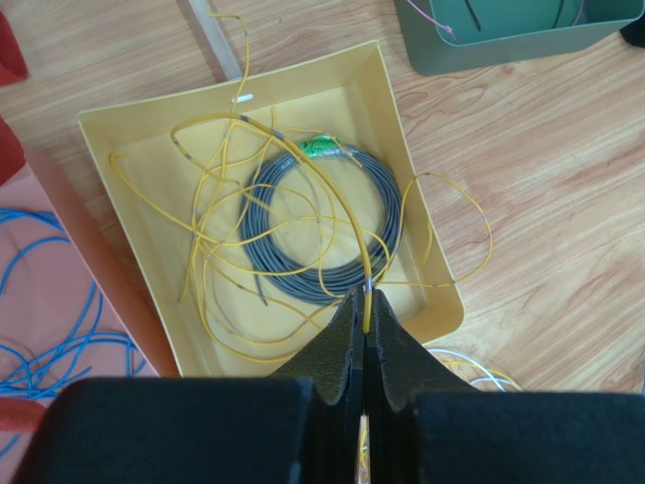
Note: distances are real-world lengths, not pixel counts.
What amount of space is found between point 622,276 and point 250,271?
0.332m

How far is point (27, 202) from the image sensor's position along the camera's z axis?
304mm

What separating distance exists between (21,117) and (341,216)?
22.2 centimetres

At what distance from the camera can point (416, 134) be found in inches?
13.65

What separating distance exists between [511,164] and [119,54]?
1.018 ft

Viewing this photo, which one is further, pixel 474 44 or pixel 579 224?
pixel 579 224

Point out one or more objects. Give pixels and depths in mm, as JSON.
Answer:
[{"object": "neat grey coil", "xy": [320, 226], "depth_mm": 329}, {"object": "yellow tray", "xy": [437, 303], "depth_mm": 323}]

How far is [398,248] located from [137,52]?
0.766 ft

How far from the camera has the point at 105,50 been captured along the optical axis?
1.034 feet

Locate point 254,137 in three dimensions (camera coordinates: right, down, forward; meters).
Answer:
(-0.049, -0.077, 0.327)

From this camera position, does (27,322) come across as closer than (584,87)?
Yes

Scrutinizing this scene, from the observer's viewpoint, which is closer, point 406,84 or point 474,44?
point 474,44

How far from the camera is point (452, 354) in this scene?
0.346 meters

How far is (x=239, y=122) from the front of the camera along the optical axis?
32.4 centimetres

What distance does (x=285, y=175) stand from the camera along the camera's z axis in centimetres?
32.8

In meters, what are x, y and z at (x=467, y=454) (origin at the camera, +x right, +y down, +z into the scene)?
(0.010, 0.014, 0.029)

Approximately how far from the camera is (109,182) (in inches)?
10.22

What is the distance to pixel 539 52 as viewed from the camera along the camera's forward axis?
343 mm
